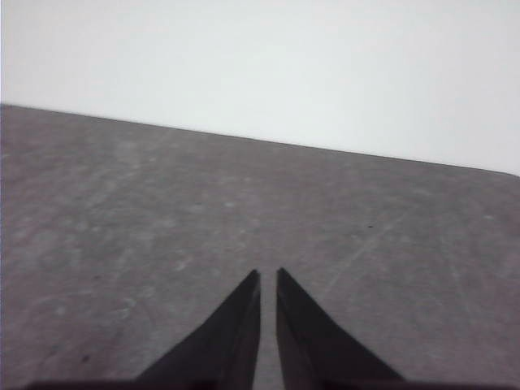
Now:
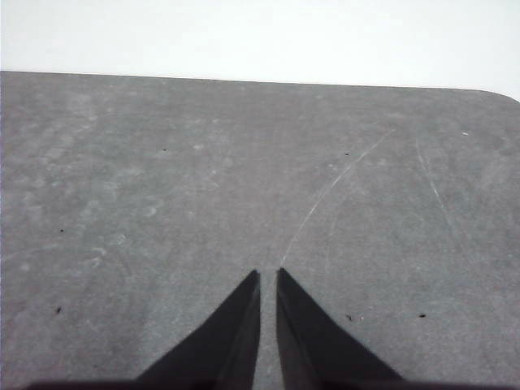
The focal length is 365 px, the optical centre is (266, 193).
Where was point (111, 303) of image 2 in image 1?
[135, 357]
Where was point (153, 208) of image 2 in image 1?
[182, 263]
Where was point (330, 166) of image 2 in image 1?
[353, 237]
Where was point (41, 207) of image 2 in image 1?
[80, 251]
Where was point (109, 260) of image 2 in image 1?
[137, 312]
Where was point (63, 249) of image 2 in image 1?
[97, 295]
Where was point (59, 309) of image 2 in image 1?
[87, 357]
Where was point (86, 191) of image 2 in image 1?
[123, 239]
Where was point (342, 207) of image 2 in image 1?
[362, 282]
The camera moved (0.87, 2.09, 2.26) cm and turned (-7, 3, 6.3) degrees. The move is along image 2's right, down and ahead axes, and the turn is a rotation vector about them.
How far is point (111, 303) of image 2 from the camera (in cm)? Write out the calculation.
Same point in image 1: (135, 357)
Lens distortion: small
Corrected for the turn = (135, 357) rotated by (7, -3, -6.3) degrees = (136, 322)
Disparity in x = 136 - 111 = 25 px
Pixels from centre = 136 - 266 = -130 px
Depth = (focal length * move right - pixels from centre * move ahead) / disparity = (365 * 0.87 - (-130) * 2.26) / 25 = (317.55 - (-293.8)) / 25 = 611.35 / 25 = 24.5 cm
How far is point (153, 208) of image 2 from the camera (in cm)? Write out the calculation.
Same point in image 1: (182, 263)
Lens distortion: small
Corrected for the turn = (182, 263) rotated by (7, -3, -6.3) degrees = (169, 228)
Disparity in y = 228 - 208 = 20 px
Pixels from centre = 228 - 193 = 35 px
Depth = (focal length * move down - pixels from centre * move ahead) / disparity = (365 * 2.09 - 35 * 2.26) / 20 = (762.85 - 79.1) / 20 = 683.75 / 20 = 34.2 cm
